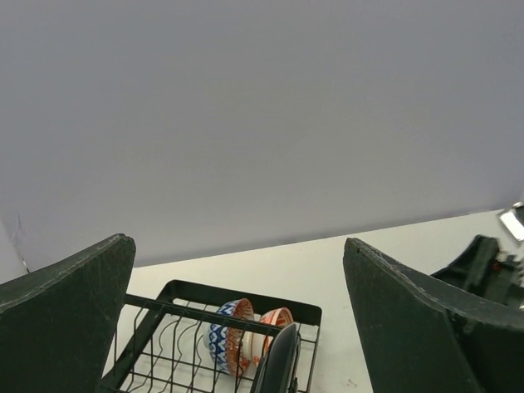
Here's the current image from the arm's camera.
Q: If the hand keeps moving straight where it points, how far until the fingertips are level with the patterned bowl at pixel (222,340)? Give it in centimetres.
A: Still 9.7 centimetres.
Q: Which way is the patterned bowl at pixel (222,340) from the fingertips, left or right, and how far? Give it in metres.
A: About 0.034 metres left, I think.
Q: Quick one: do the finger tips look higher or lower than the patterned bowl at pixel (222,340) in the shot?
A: The finger tips are higher in the shot.
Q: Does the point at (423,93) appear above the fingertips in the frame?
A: Yes.
